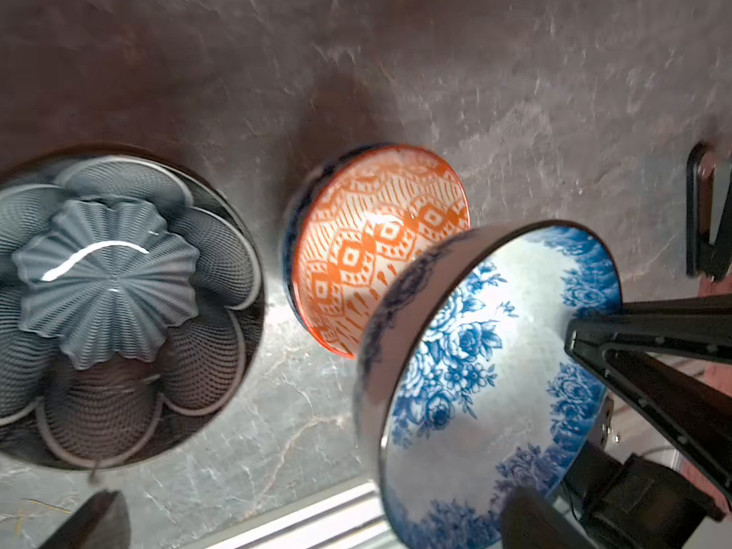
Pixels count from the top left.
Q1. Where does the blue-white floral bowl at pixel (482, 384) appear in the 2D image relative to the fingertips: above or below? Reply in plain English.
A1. In the 2D image, the blue-white floral bowl at pixel (482, 384) is above the fingertips.

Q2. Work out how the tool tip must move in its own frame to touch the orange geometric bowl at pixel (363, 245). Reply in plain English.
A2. In the end effector's own frame, reaching the orange geometric bowl at pixel (363, 245) takes a move of 3.5 centimetres right, 4.5 centimetres down and 21.1 centimetres forward.

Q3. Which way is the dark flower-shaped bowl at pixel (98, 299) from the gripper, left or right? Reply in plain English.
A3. Left, as far as I can tell.

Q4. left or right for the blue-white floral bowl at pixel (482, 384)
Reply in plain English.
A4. Should be right.

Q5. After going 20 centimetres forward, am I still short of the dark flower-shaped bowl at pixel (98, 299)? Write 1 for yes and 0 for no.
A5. 0

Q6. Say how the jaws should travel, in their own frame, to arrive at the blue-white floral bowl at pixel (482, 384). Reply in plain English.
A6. In the gripper's frame, the offset from the fingertips to the blue-white floral bowl at pixel (482, 384) is 7.6 centimetres right, 5.2 centimetres down and 9.4 centimetres forward.

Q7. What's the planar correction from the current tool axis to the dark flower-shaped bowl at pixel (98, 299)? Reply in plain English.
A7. To center the dark flower-shaped bowl at pixel (98, 299) on the tool axis, the gripper moves 9.6 centimetres left and 2.1 centimetres down.

